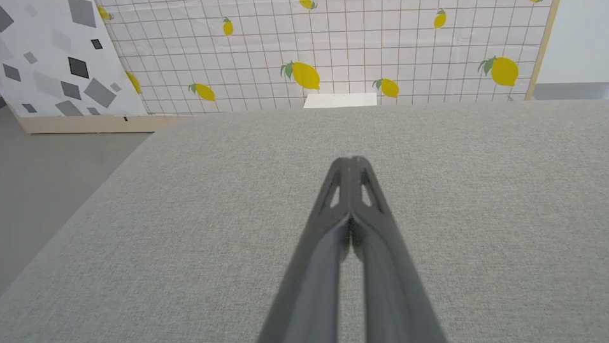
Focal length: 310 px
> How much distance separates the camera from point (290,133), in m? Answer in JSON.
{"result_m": 0.403}
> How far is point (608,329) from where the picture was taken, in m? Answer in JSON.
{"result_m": 0.175}
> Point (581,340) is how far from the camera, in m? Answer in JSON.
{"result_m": 0.175}
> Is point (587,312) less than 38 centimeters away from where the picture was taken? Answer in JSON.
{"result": true}
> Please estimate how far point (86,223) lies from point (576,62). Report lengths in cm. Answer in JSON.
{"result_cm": 136.6}
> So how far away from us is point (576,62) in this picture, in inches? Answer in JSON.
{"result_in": 36.4}
